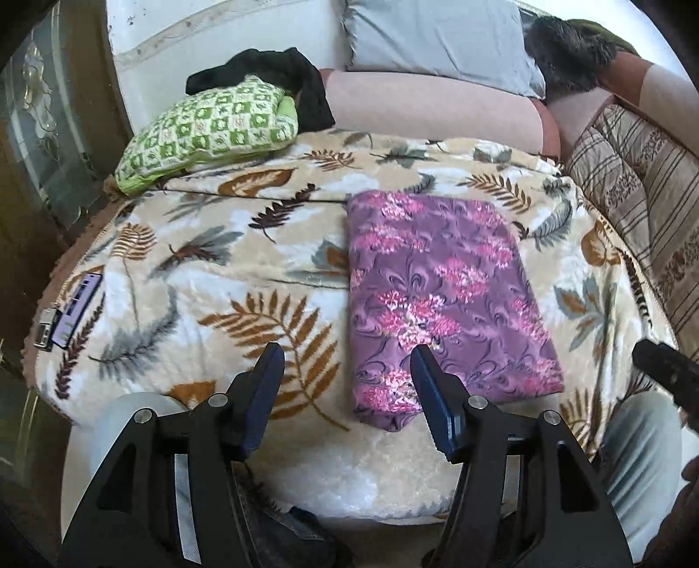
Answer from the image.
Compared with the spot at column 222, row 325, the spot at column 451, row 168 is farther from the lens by 24.4 cm.
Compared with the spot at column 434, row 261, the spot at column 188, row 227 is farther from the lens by 14.6 cm.
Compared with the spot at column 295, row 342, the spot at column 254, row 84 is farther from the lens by 24.5 cm.
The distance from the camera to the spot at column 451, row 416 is 7.3 cm.
